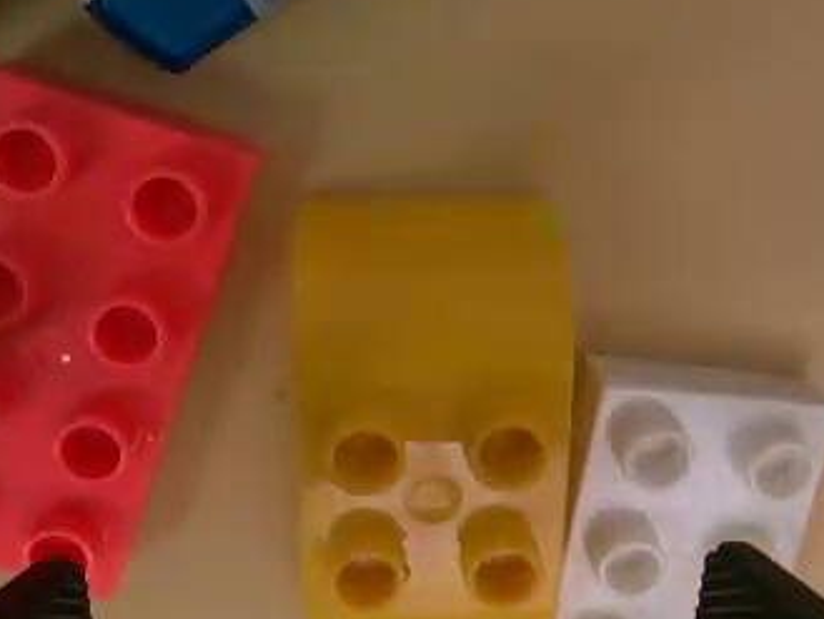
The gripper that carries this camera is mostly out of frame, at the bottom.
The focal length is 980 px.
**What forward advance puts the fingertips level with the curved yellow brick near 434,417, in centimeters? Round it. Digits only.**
2

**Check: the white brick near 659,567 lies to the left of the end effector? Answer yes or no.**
no

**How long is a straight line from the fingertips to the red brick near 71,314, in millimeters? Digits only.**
53

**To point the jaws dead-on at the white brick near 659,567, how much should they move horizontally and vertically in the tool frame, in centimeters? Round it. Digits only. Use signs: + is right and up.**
4, -2

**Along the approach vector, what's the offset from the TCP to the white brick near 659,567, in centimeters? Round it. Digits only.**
3

